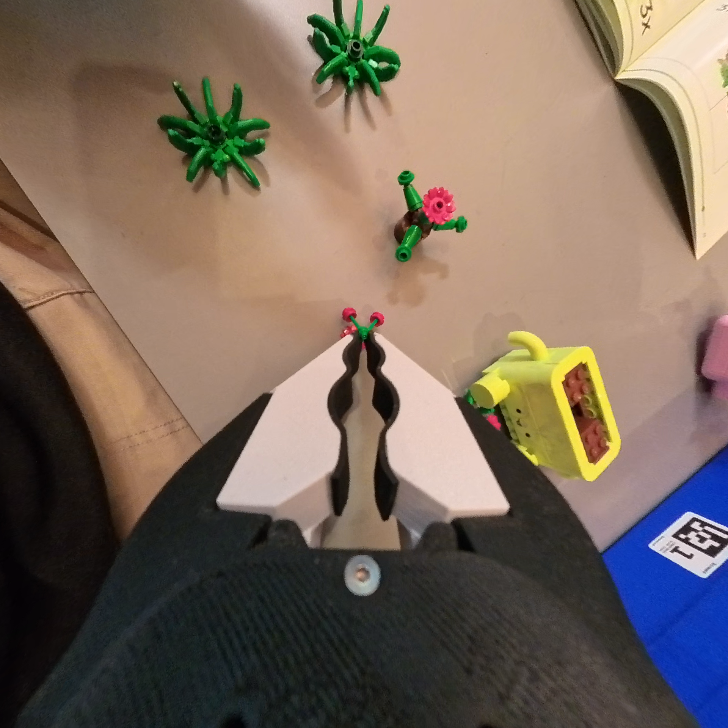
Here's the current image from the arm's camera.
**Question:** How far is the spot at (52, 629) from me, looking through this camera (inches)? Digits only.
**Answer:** 5.7

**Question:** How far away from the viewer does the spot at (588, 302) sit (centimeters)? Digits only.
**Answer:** 19.7

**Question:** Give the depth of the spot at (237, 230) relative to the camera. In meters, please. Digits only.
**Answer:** 0.147

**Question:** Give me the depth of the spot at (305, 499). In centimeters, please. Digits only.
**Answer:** 6.6

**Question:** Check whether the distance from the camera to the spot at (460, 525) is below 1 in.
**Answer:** No.

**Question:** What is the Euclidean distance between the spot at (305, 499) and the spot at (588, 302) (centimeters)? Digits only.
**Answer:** 21.6

